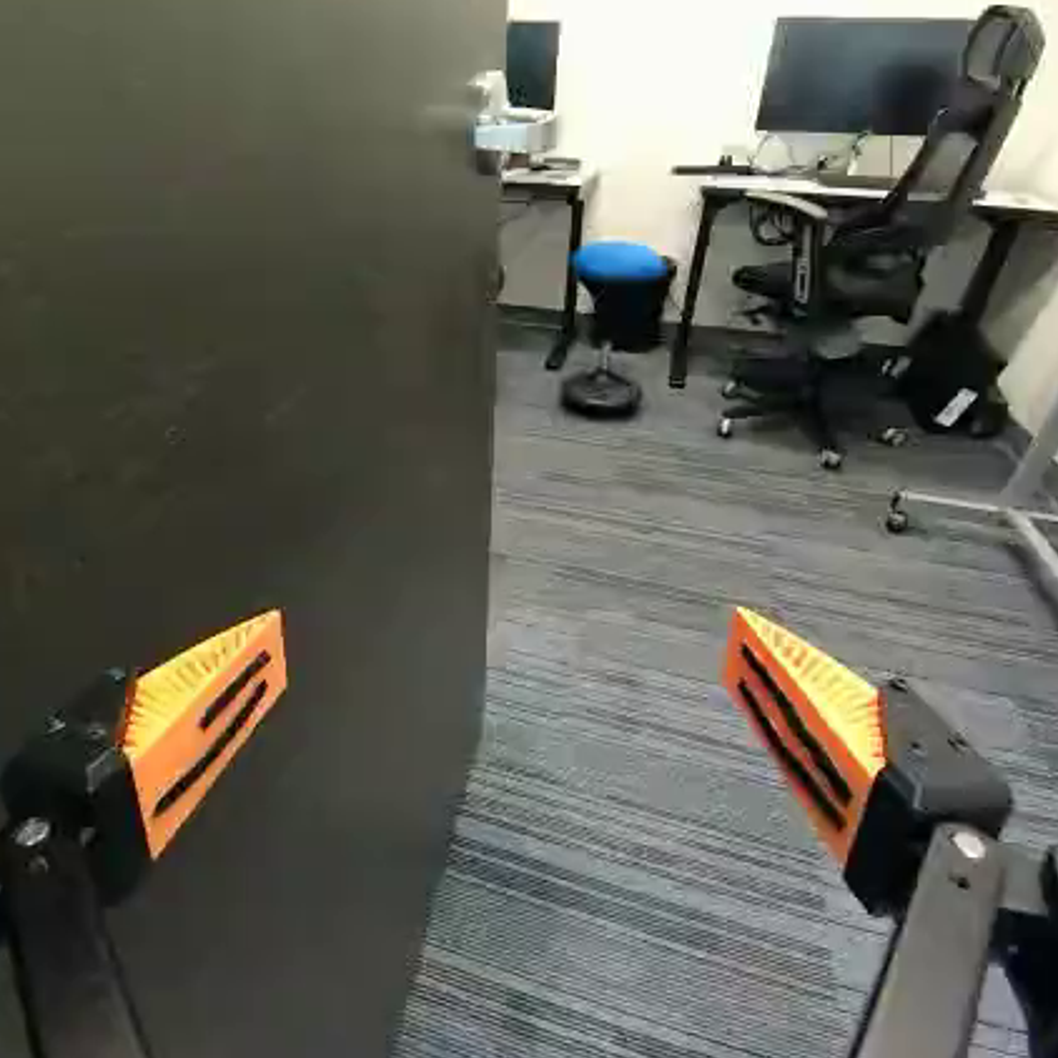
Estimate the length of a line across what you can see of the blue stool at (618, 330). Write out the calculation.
True span ≈ 60.7 cm
Endpoints: (612, 416), (626, 241)
Span in the image = √((626 − 612)² + (416 − 241)²) = 176 px
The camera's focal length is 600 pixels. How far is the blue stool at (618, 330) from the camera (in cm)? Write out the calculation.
Depth = focal length × true span / span in the image = 600 × 60.7 / 176 = 206.9 cm
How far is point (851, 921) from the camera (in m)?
0.891
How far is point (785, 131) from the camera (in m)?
2.256
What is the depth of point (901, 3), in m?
2.135
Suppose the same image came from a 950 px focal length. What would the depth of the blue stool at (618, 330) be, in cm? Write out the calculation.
Depth = focal length × true span / span in the image = 950 × 60.7 / 176 = 327.6 cm
